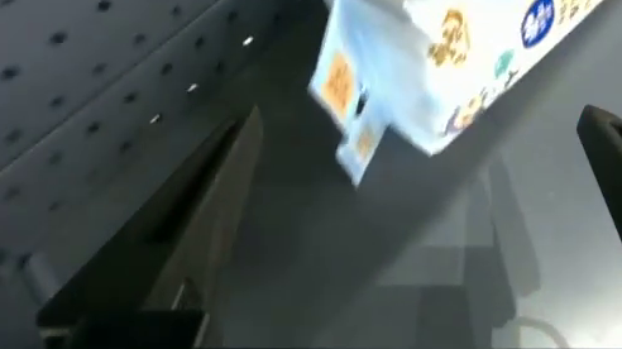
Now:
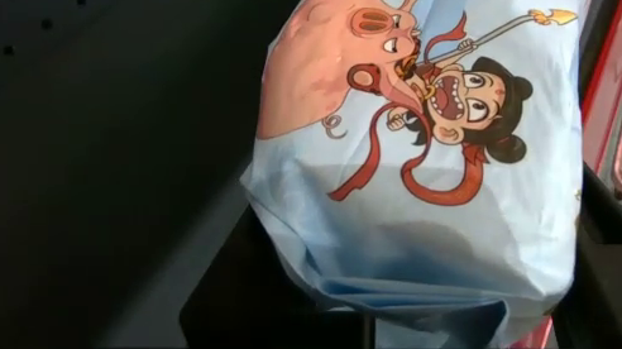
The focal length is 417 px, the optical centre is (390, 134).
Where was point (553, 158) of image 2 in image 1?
moved
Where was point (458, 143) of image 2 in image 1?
moved
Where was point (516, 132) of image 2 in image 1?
moved
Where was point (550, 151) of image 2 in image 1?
moved
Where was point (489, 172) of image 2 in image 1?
moved
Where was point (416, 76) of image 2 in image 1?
moved
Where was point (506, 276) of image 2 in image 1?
moved
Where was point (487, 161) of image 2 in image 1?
moved
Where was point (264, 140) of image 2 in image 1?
moved
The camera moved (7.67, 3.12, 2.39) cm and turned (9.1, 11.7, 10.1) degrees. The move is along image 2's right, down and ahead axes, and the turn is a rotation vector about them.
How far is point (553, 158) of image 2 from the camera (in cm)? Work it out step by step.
In image 1: it moved, so can't triangulate
Depth by eye ≈ 8.5 cm
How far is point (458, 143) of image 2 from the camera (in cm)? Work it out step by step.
In image 1: it moved, so can't triangulate
Depth by eye ≈ 8.6 cm
